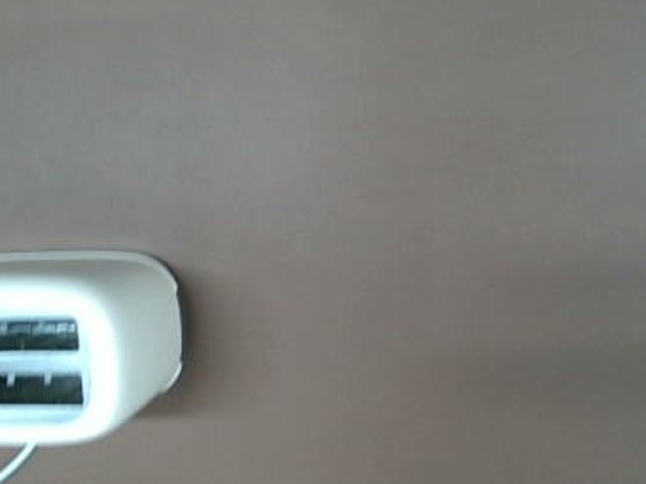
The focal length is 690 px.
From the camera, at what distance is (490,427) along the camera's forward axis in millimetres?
641

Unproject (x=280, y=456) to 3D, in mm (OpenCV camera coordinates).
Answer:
(-42, 209, 659)

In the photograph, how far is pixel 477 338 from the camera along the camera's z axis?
63.7 centimetres

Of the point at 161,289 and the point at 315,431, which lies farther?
the point at 315,431

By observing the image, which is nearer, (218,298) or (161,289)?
(161,289)

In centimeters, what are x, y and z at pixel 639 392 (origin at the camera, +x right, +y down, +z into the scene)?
(29.4, 14.0, 62.8)

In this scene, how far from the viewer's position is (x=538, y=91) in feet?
2.034

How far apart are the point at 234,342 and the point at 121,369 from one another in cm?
16.1

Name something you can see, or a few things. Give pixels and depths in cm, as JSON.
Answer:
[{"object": "toaster", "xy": [123, 349], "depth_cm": 51.0}]

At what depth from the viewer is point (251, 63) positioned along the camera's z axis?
63.9 centimetres

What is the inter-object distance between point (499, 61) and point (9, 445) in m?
0.600

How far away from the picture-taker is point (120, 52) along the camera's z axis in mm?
648

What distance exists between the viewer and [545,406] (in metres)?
0.636

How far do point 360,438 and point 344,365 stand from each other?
0.240 ft

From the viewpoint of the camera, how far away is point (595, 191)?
0.621 meters

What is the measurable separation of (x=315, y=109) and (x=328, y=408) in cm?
28.0

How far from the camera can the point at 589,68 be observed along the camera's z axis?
2.018 feet
